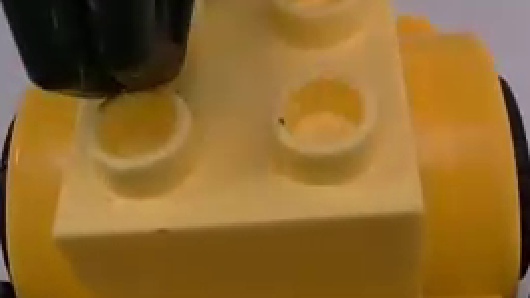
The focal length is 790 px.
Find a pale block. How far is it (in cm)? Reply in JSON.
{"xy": [250, 244], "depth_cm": 7.2}
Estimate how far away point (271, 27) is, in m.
0.084
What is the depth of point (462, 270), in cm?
8.5
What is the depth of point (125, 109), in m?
0.076
